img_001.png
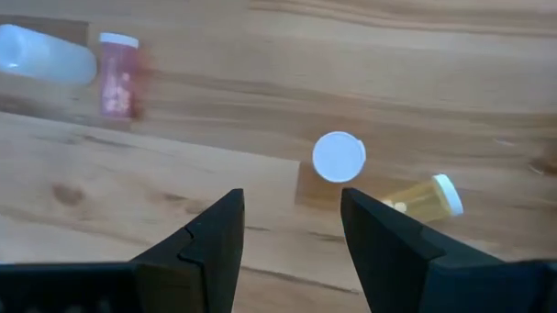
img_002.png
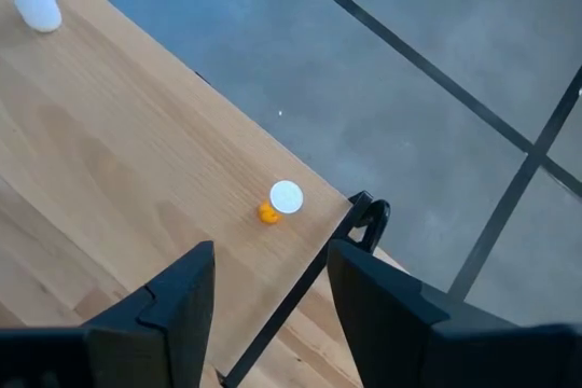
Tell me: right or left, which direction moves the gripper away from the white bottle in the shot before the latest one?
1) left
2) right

2)

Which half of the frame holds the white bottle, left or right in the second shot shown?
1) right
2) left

2)

